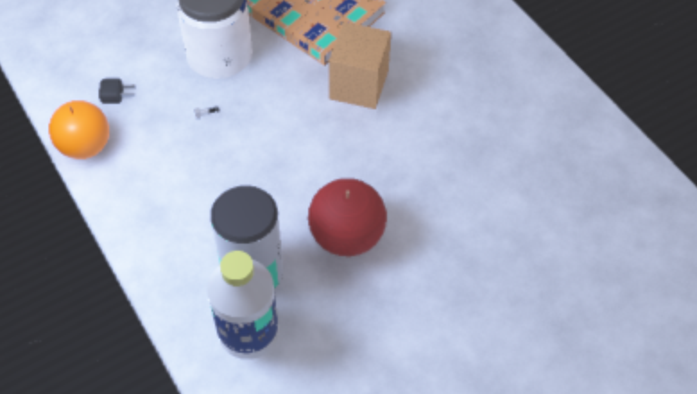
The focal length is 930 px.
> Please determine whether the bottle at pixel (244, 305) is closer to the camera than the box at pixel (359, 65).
Yes.
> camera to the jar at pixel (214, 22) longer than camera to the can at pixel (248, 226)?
Yes.
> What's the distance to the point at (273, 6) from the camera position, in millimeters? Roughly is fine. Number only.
1182
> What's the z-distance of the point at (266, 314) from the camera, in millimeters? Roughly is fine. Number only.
878
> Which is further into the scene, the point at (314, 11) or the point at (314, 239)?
point at (314, 11)
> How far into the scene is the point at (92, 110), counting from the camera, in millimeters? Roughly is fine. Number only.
1040
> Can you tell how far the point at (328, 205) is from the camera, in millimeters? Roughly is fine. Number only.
956
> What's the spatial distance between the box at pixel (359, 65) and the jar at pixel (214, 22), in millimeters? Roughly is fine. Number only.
172
